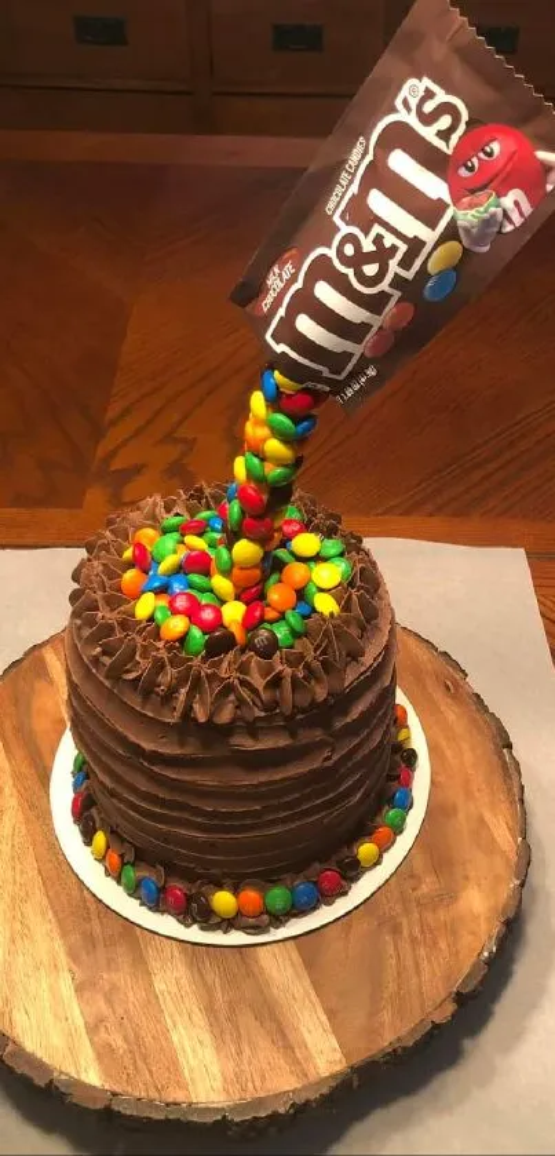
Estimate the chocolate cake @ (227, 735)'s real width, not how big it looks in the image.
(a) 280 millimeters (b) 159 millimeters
(b) 159 millimeters
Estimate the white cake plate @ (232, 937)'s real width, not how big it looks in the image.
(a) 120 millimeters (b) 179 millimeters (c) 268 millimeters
(b) 179 millimeters
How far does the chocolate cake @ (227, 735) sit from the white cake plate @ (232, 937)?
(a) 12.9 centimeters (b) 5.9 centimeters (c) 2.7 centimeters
(a) 12.9 centimeters
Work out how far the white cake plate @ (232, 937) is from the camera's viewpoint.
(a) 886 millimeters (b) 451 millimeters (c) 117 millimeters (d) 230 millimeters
(a) 886 millimeters
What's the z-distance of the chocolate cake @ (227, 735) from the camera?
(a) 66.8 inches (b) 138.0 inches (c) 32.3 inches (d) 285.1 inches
(c) 32.3 inches
